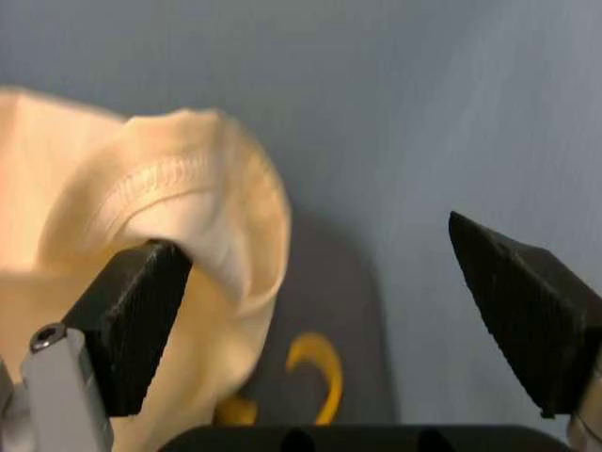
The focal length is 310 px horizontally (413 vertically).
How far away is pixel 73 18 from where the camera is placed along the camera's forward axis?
34.8 centimetres

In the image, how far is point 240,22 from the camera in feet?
1.10

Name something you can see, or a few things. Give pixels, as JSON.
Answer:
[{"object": "garment", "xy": [161, 217]}]
